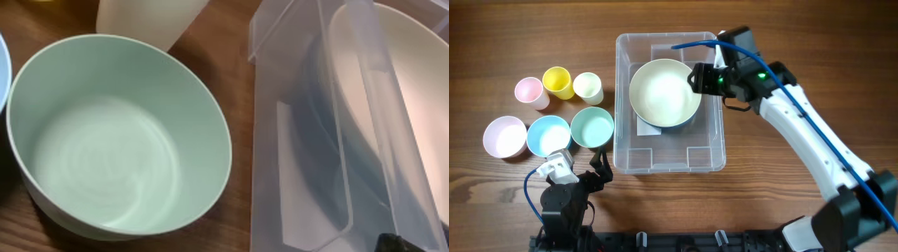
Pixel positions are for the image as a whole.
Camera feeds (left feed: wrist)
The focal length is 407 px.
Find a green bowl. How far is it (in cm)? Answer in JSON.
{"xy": [117, 155], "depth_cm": 24.3}
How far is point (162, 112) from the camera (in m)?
0.263
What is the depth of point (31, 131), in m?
0.220
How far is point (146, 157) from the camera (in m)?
0.250
